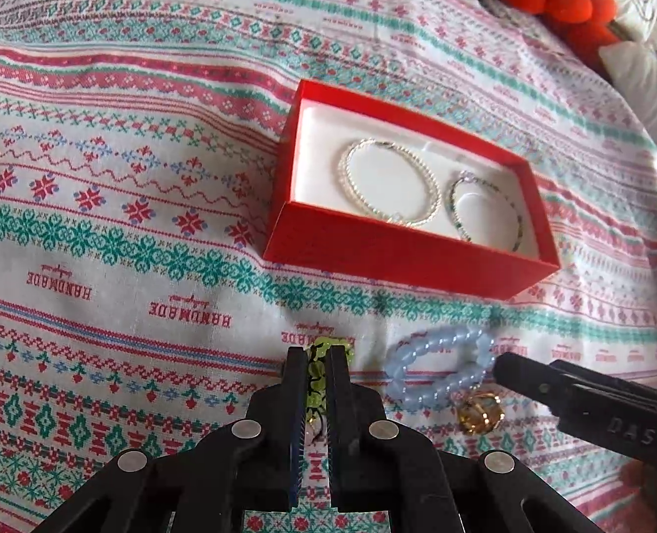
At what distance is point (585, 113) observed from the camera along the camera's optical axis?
395mm

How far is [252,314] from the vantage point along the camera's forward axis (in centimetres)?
17.9

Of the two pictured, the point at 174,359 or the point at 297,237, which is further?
the point at 297,237

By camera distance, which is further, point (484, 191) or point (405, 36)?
point (405, 36)

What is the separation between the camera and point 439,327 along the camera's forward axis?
21.8cm

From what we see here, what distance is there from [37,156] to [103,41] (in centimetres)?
12.6

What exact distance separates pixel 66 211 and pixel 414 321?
0.673 ft

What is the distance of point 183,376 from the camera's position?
154mm

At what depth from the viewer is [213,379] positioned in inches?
6.25

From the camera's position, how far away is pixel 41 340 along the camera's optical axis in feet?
0.433

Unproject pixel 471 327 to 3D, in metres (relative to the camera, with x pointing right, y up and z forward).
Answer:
(0.094, -0.041, 0.224)

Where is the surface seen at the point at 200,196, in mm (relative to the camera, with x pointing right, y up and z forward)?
(-71, 38, 189)

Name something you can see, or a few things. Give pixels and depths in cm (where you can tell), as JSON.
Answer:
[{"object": "green bracelet", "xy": [318, 369]}, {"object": "cloth", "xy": [72, 170], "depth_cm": 15.9}]

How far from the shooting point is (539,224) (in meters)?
0.223

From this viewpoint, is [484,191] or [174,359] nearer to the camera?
[174,359]

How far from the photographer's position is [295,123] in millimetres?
182

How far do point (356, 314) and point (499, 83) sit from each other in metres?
0.353

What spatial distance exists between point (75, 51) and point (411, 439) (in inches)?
12.49
